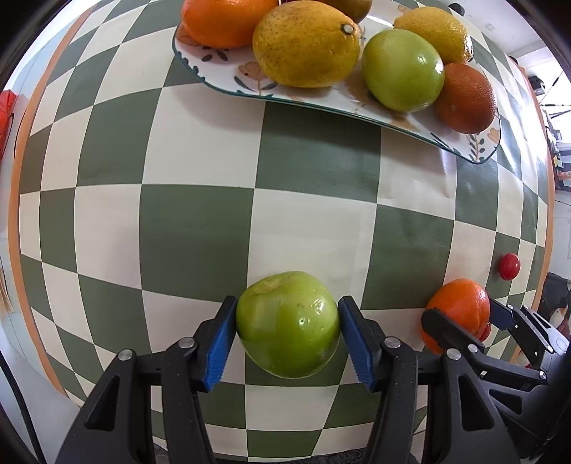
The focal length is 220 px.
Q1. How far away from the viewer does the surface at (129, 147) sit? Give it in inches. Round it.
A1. 5

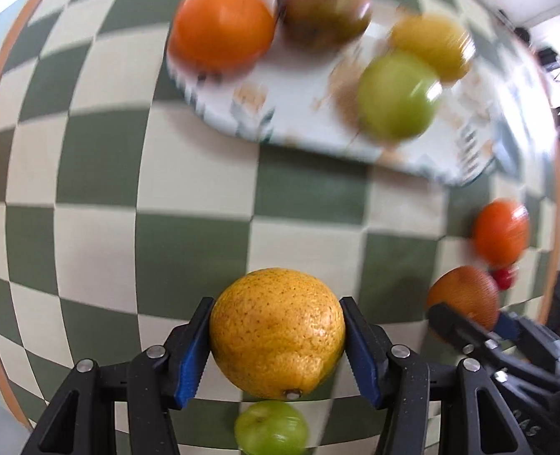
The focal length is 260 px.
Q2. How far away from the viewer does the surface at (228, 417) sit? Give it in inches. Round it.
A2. 7

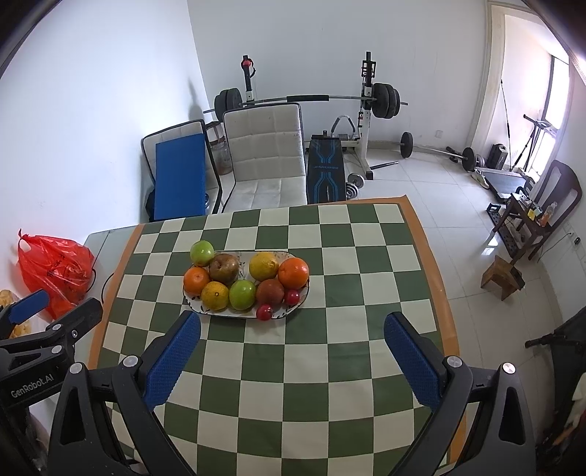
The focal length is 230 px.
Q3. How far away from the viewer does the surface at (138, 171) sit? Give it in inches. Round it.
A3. 40

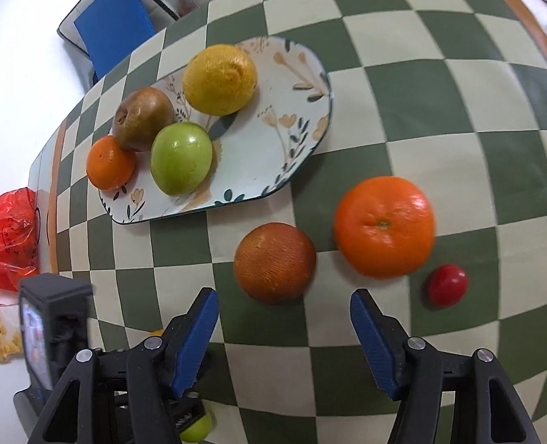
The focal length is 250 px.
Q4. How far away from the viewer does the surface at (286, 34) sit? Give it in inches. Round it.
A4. 8

